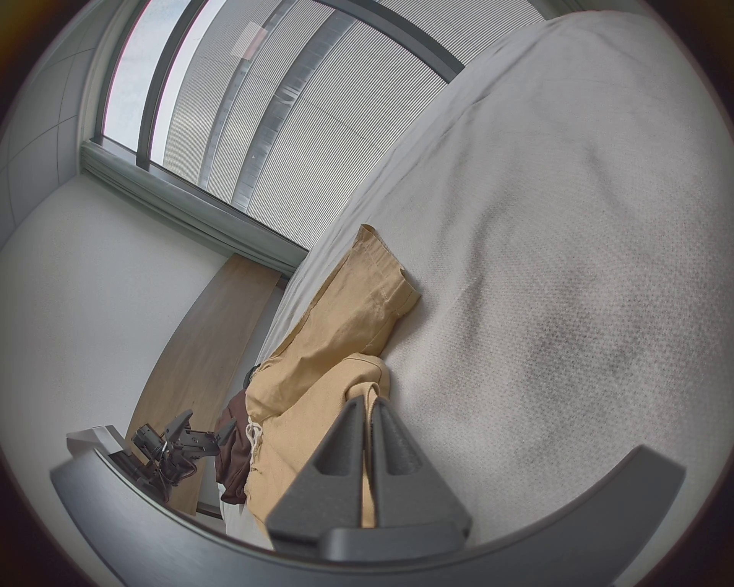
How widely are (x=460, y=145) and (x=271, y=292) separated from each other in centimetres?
131.5

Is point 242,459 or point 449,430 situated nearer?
point 449,430

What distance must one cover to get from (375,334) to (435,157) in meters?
0.279

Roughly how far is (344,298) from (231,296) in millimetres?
1153

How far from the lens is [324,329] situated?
26.0cm

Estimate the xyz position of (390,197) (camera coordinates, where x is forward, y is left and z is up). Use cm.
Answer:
(33.8, -4.6, 17.7)

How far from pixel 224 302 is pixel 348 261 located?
43.06 inches

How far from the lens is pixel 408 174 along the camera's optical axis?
1.055ft

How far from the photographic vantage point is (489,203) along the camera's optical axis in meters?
0.122

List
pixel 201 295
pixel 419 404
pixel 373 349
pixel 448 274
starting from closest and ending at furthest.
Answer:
pixel 419 404, pixel 448 274, pixel 373 349, pixel 201 295

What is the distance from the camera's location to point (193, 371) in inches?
29.36

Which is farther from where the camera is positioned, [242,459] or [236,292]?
[236,292]

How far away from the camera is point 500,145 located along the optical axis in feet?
0.442

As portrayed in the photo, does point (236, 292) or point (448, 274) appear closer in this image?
point (448, 274)

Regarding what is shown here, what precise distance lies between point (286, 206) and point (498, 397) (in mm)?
1371

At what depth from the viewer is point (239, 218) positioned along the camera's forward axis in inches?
43.65

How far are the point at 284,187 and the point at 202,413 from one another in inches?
51.18

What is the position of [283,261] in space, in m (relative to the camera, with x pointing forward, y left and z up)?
(1.319, 0.577, 0.233)

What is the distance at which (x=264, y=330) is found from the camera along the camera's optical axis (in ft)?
3.590

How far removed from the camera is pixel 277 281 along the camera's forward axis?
1342mm

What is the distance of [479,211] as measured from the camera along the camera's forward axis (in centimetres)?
12.7

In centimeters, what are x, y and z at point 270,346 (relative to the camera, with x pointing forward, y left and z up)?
(69.9, 36.3, -19.5)

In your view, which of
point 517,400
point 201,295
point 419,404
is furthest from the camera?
point 201,295
